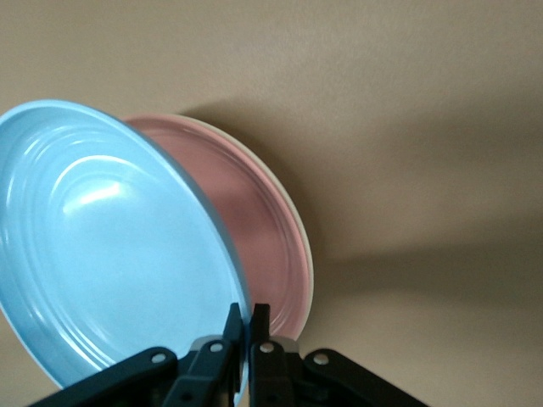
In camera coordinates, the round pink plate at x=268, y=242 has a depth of 21.8 centimeters.
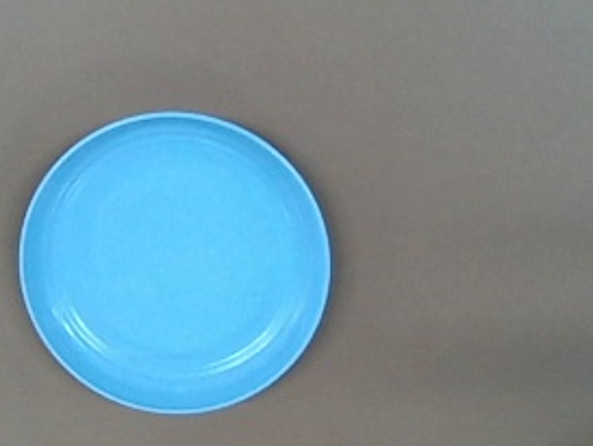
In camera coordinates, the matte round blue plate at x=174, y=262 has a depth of 55.0 centimeters.
